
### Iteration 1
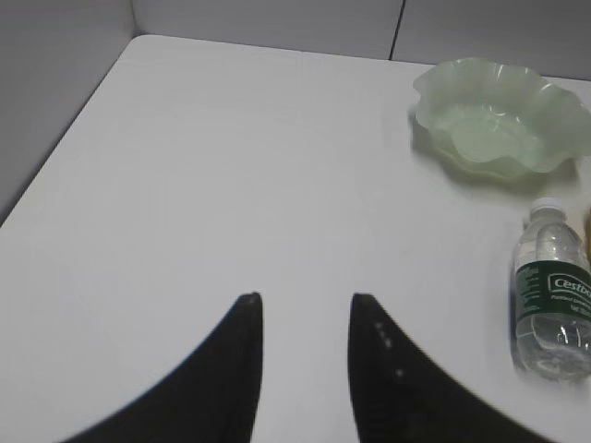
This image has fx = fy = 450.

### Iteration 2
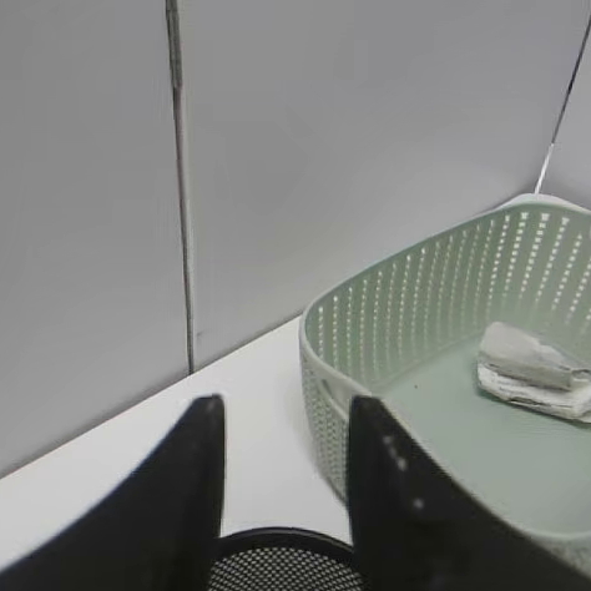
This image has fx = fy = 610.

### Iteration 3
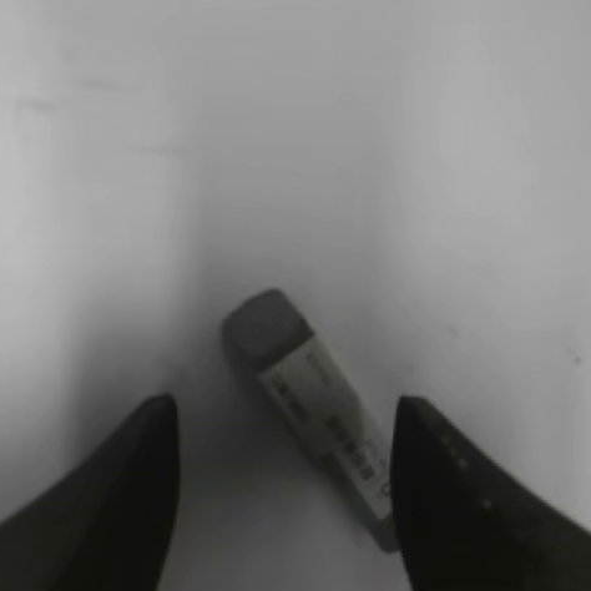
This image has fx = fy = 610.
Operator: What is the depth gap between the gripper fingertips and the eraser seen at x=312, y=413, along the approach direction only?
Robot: Approx. 13 mm.
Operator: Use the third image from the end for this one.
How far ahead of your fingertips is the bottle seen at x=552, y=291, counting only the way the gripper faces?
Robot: Approx. 218 mm.
